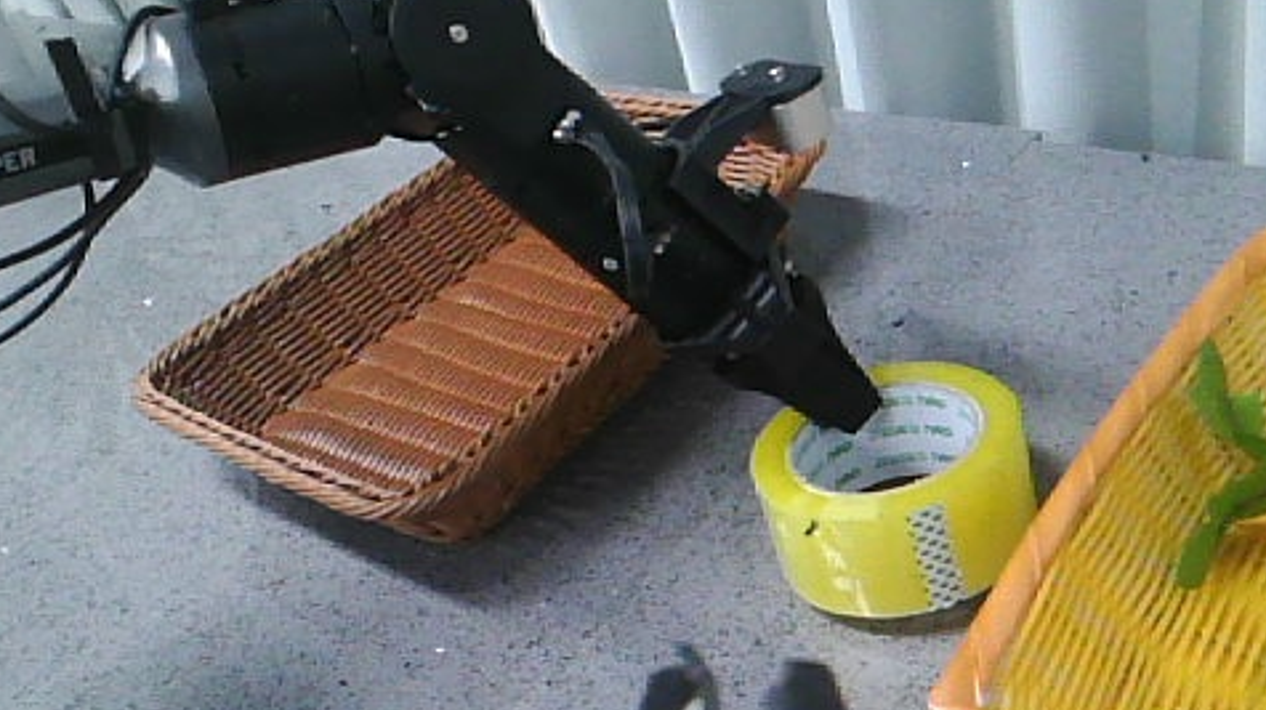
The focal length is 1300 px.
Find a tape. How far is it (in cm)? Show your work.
Location: (900, 517)
Opposite edges: (773, 531), (1024, 451)
Span in the image = sqrt((1024 - 773)^2 + (531 - 451)^2) = 263 px
Real span ≈ 10.1 cm
Depth = focal length * real span / span in the image = 1300 * 10.1 / 263 = 49.9 cm
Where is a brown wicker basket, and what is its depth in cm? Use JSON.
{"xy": [408, 376], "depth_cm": 71.8}
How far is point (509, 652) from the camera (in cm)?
55.2
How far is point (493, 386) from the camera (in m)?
0.691
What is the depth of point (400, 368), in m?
0.727
